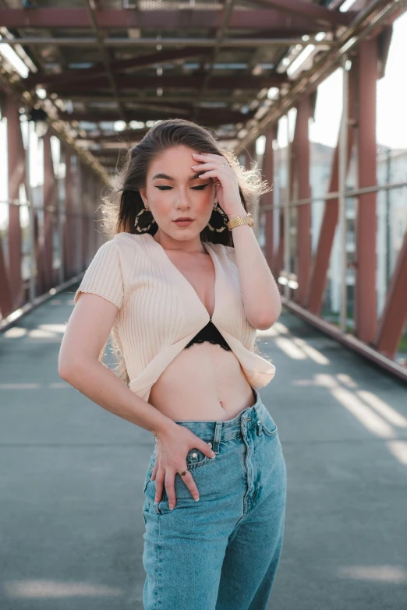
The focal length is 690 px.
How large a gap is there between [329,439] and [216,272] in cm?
314

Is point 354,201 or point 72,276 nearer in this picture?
point 354,201

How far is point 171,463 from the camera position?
1.44 meters

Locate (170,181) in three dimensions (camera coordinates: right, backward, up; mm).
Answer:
(-75, -1551, 278)

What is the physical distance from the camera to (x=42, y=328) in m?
9.73

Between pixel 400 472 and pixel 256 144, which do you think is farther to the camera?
pixel 256 144

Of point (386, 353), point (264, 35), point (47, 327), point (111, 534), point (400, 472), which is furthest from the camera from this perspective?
point (47, 327)

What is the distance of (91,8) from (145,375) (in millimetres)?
6536

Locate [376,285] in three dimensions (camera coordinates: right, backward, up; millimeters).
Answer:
(1913, -7609, 216)

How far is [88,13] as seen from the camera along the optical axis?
7211 millimetres

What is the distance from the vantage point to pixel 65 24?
25.2ft

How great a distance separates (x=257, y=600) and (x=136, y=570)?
3.91 ft

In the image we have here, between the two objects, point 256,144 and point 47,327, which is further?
point 256,144

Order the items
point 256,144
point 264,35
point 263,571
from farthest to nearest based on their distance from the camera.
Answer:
point 256,144, point 264,35, point 263,571

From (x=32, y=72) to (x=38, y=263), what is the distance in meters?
4.15

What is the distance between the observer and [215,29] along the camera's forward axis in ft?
26.7

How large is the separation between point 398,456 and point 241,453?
294 centimetres

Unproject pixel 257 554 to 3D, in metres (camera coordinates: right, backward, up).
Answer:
(0.13, -1.59, -0.58)

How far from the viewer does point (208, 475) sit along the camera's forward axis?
4.81 feet

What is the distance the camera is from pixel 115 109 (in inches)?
553

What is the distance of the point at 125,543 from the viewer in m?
3.02

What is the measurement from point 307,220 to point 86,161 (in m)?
12.4

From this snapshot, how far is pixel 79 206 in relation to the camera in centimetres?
2123
